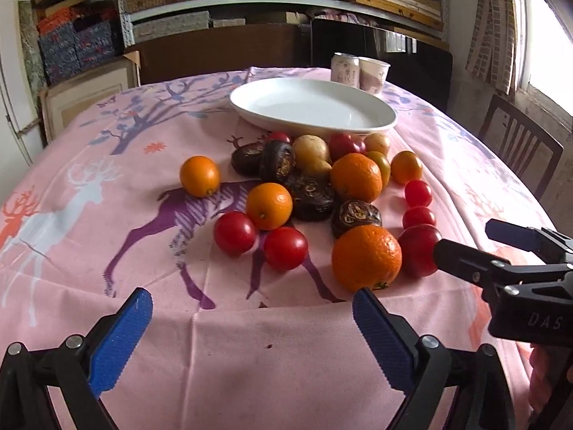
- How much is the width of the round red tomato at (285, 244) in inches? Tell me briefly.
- The round red tomato at (285, 244): about 1 in.
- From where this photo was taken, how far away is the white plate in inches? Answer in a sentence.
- It's 16 in away.
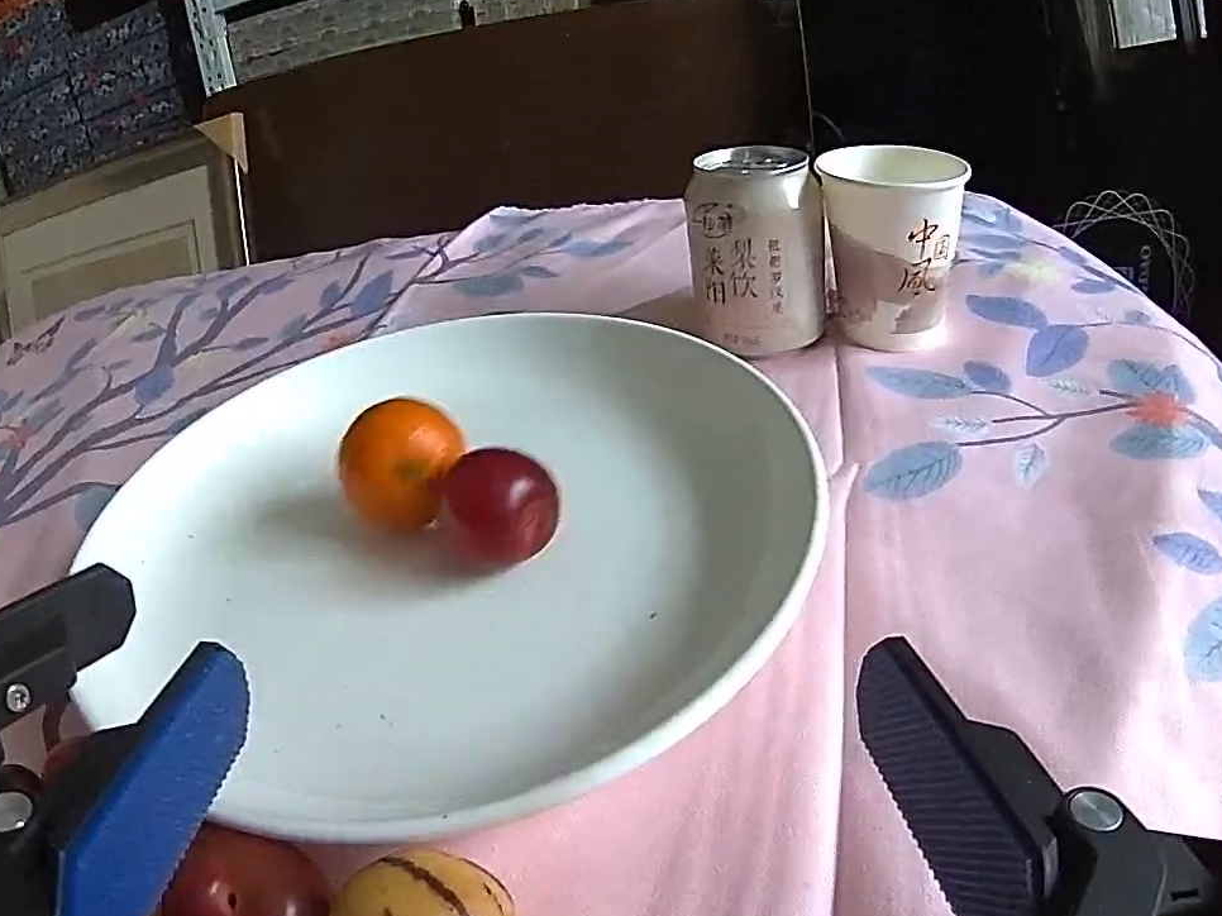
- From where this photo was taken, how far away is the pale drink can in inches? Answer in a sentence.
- It's 13 in away.
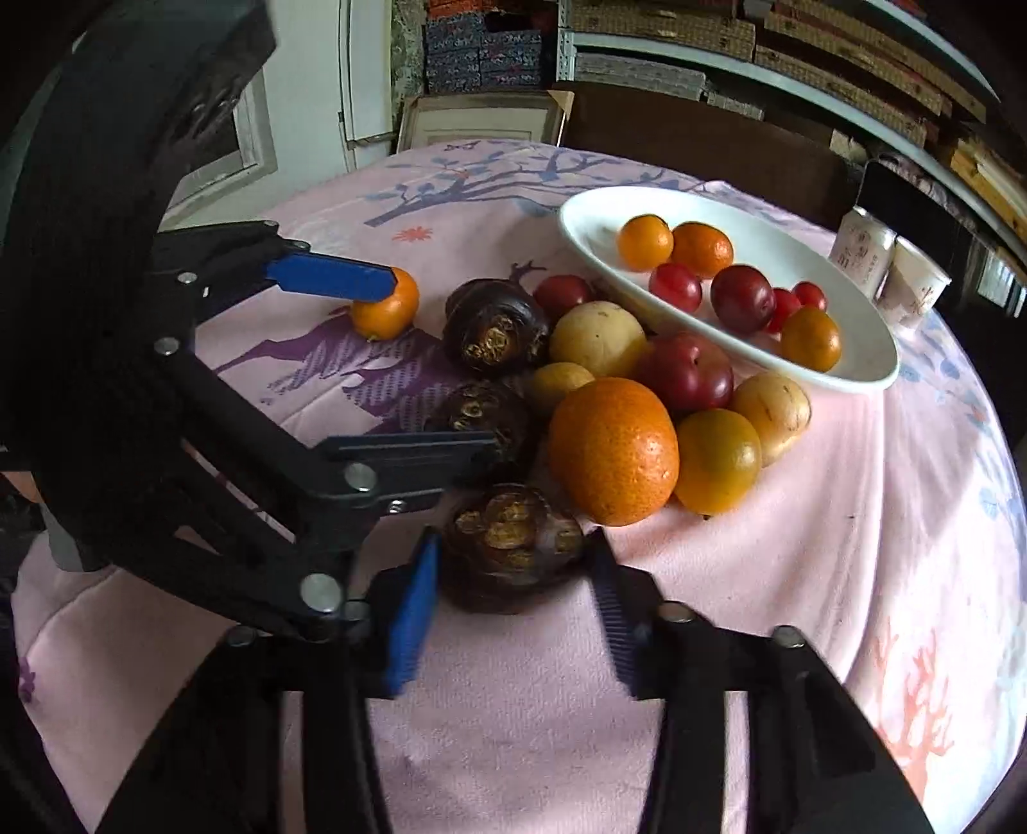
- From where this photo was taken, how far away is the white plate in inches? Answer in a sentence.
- It's 10 in away.
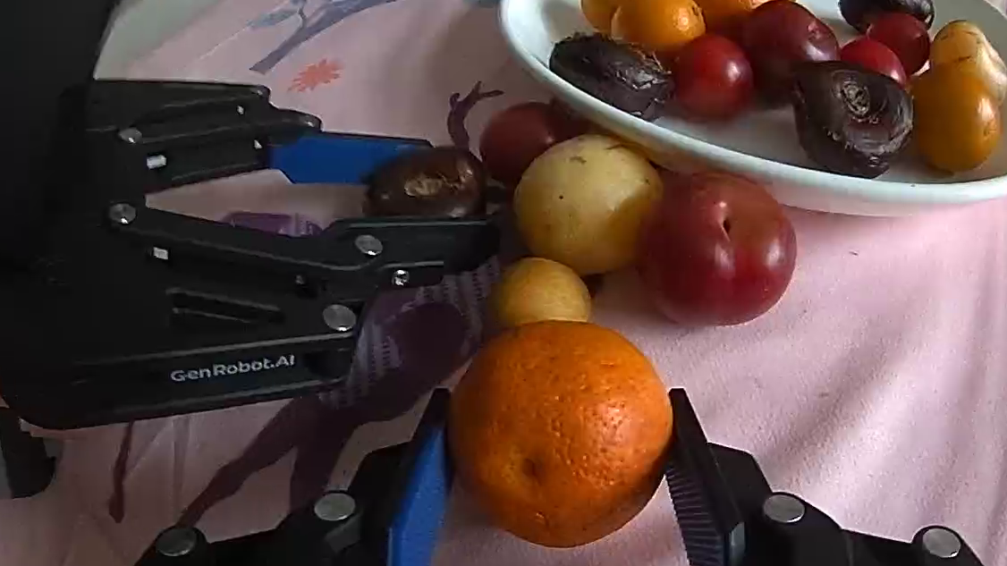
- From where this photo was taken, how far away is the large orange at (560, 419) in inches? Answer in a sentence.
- It's 4 in away.
